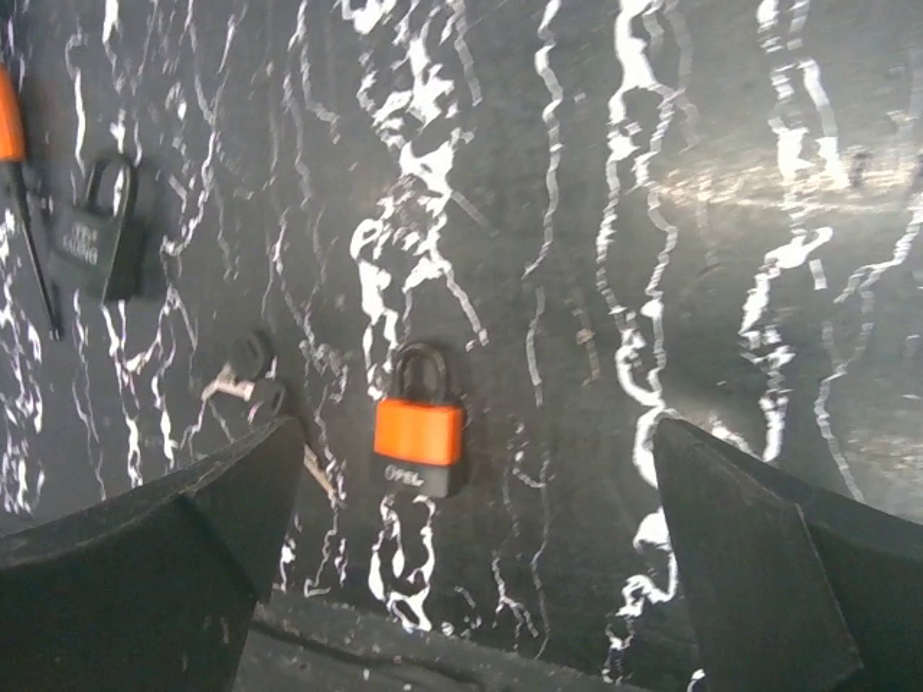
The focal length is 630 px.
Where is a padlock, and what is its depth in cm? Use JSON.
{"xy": [418, 426], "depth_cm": 29.4}
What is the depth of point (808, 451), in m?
0.24
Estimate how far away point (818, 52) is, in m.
0.23
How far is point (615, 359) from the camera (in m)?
0.27
